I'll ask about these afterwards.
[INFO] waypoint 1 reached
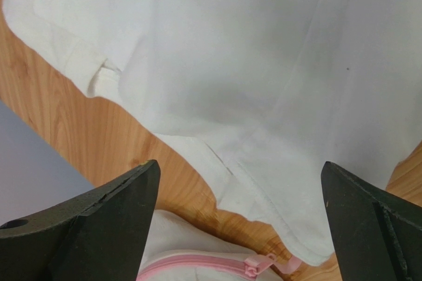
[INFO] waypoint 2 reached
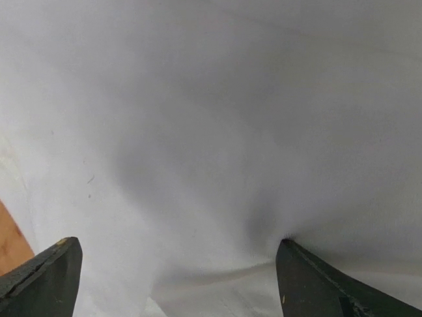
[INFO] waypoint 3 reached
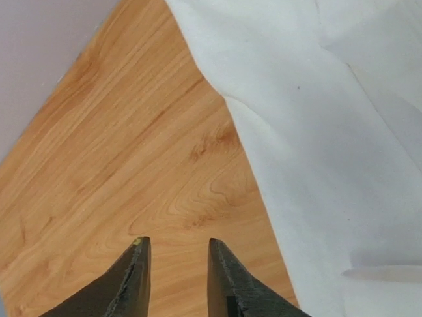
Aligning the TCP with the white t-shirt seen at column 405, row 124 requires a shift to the right.
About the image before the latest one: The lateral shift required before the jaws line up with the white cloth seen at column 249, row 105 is 21 millimetres right.
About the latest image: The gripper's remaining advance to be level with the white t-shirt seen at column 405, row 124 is 59 millimetres.
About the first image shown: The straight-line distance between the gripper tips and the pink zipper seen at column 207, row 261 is 123 millimetres.
